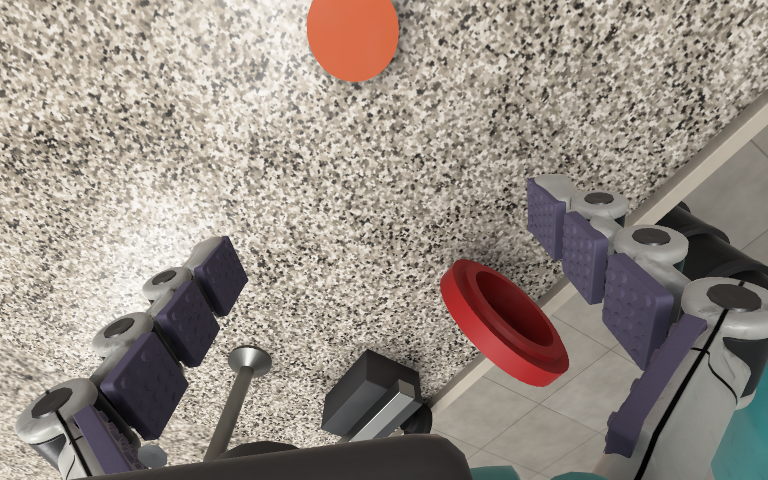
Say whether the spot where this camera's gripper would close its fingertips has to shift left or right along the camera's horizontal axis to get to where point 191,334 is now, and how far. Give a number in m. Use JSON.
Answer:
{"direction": "left", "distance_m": 0.057}

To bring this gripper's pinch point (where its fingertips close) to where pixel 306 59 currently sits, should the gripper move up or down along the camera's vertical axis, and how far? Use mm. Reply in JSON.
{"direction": "up", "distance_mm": 161}

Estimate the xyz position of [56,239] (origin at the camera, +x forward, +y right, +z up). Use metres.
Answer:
(0.431, -0.375, 0.001)

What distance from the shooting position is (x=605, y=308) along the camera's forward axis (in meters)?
0.098

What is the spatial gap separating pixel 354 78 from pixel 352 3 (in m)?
0.050

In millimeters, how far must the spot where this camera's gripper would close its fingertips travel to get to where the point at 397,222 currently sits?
278

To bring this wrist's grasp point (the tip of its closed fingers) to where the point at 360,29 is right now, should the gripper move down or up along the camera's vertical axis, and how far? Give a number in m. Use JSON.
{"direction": "up", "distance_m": 0.152}

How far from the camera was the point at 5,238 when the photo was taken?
42.9 centimetres

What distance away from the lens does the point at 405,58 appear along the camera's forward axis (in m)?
0.343

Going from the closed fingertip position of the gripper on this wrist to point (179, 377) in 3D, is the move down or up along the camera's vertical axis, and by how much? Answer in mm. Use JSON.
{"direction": "down", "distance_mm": 43}

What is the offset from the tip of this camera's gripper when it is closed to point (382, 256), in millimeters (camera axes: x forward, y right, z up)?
(299, 0, -23)

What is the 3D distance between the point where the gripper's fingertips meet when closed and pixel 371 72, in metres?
0.190

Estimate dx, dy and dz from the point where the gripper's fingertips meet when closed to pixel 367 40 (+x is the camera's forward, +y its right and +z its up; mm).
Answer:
(131, -10, 146)

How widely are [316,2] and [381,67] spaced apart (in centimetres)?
6.3

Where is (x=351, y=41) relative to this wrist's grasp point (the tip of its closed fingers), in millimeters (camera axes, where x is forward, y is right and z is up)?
(131, -22, 145)

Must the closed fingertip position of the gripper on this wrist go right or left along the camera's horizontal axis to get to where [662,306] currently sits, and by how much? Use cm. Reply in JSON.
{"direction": "right", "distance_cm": 5.9}

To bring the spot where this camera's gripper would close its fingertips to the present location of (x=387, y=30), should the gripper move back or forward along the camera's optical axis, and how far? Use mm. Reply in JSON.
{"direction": "forward", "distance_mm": 128}

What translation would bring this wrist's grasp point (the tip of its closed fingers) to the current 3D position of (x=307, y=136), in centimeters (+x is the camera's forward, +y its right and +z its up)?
(22.7, -7.4, 10.0)

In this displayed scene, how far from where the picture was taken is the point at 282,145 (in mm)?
381

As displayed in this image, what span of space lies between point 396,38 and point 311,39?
63 mm
